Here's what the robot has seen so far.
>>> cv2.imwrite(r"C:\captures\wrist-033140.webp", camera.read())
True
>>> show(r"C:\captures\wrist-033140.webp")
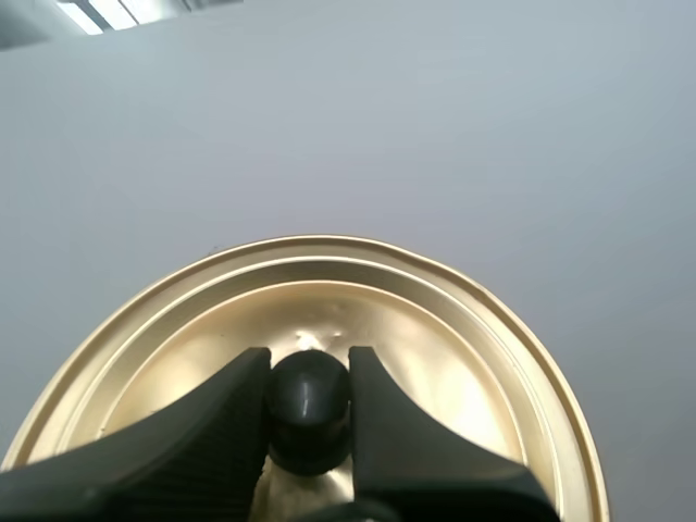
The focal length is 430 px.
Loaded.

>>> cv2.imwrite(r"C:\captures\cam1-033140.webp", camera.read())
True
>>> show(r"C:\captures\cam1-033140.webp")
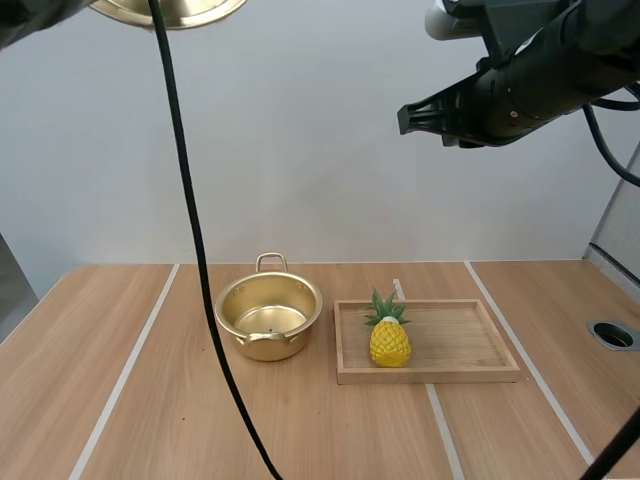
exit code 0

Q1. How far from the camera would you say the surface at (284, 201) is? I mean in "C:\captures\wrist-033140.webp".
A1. 258 mm

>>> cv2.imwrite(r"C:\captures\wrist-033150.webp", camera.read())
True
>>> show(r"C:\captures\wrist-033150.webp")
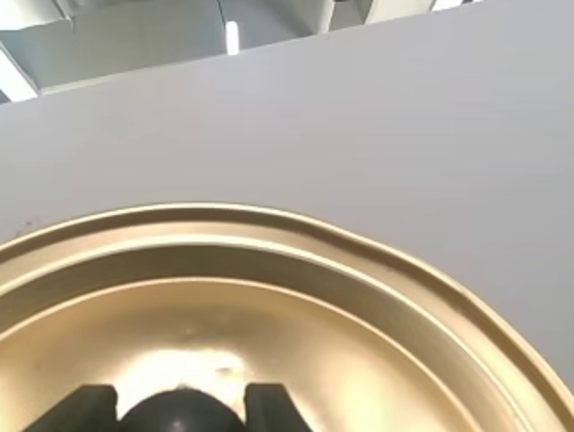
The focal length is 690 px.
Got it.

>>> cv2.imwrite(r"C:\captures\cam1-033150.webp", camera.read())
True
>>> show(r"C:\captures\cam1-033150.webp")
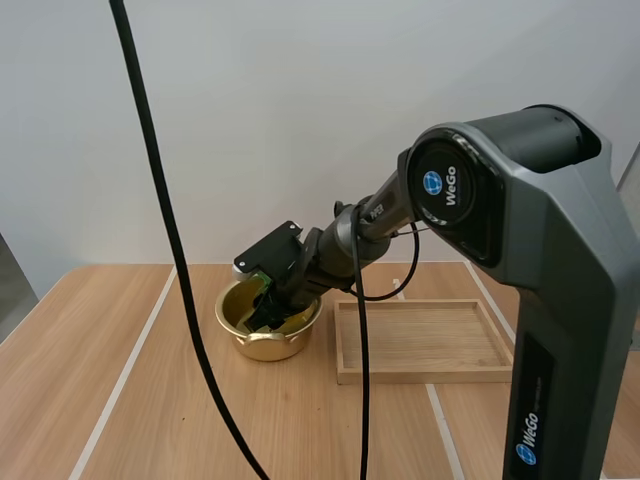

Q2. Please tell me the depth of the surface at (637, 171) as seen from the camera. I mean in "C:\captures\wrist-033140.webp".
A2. 242 mm

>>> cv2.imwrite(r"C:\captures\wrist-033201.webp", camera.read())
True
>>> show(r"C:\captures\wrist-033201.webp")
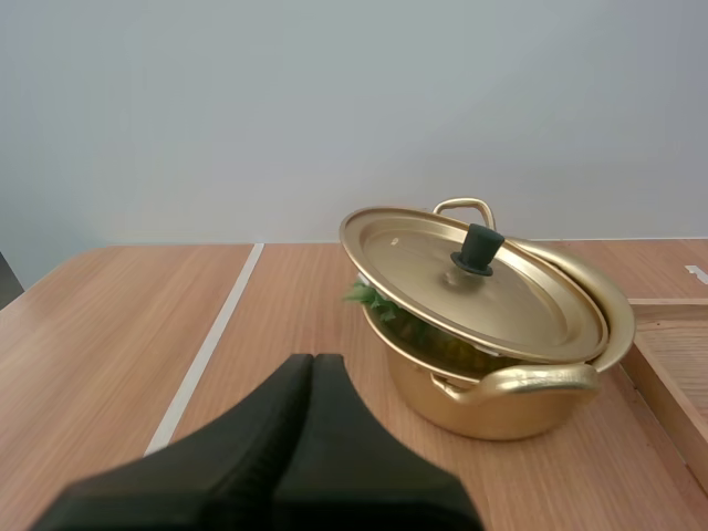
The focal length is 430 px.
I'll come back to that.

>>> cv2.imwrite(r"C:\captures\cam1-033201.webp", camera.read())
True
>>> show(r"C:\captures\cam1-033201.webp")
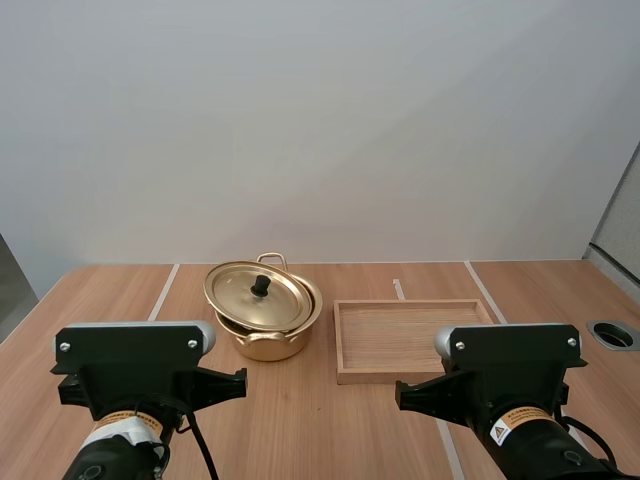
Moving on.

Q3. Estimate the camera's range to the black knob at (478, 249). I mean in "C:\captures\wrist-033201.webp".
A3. 254 mm

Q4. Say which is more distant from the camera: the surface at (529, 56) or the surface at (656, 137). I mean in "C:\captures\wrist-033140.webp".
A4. the surface at (529, 56)

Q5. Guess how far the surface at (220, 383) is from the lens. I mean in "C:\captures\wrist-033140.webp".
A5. 97 mm

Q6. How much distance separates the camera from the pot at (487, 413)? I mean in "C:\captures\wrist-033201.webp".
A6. 230 mm

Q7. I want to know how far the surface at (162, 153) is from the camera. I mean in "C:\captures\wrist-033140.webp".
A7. 280 mm

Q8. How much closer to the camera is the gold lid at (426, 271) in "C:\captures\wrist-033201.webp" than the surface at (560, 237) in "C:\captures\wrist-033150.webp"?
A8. 103 mm

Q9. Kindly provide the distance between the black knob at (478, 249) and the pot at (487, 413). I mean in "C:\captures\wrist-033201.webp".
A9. 92 mm

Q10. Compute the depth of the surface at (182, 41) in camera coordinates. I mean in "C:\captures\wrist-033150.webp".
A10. 3150 mm

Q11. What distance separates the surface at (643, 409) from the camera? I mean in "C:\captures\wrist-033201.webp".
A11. 278 mm

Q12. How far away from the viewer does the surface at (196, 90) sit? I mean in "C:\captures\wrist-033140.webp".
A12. 304 mm

